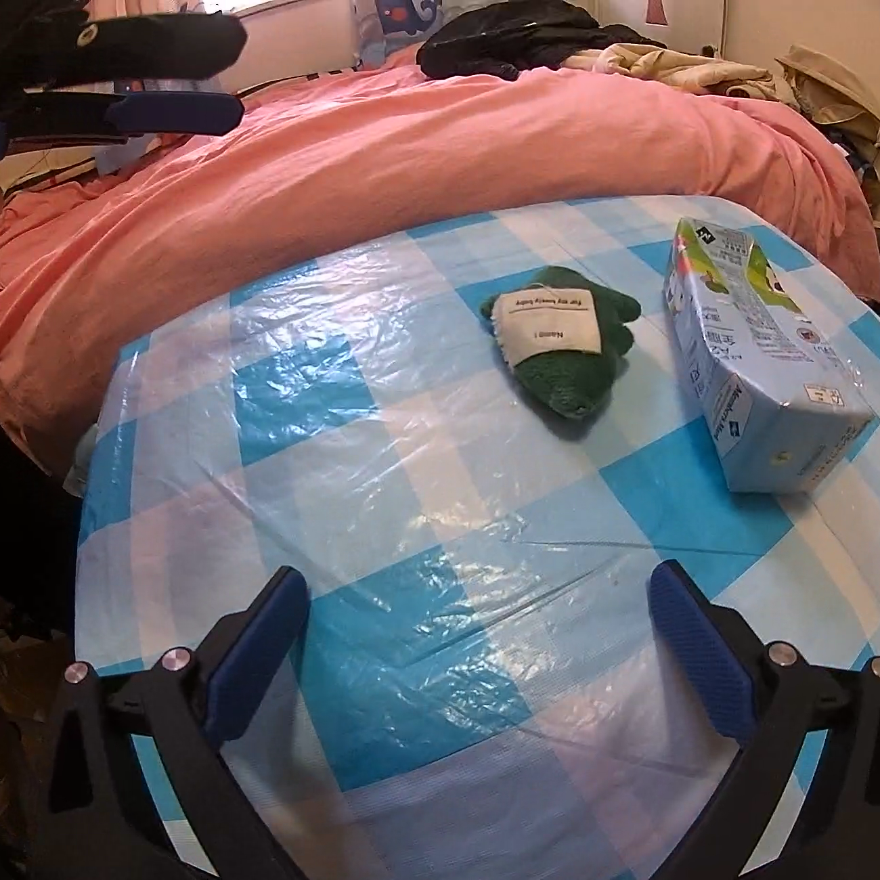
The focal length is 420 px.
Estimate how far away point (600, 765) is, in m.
0.08
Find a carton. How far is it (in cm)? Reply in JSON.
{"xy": [784, 407], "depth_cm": 9.0}
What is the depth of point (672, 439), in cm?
13.8
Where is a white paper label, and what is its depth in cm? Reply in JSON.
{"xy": [539, 319], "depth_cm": 13.9}
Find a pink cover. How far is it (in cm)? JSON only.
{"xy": [329, 163], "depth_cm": 21.0}
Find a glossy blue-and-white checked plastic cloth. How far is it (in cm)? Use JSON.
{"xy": [483, 710], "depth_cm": 9.2}
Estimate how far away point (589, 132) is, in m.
0.25
